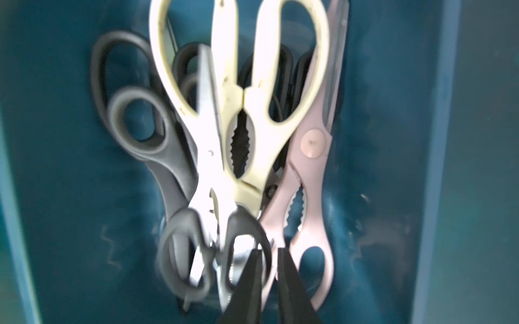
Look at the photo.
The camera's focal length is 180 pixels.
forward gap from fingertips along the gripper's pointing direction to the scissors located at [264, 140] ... 3.0 centimetres
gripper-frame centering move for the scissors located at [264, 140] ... 0.3 centimetres to the left / 5.3 centimetres up
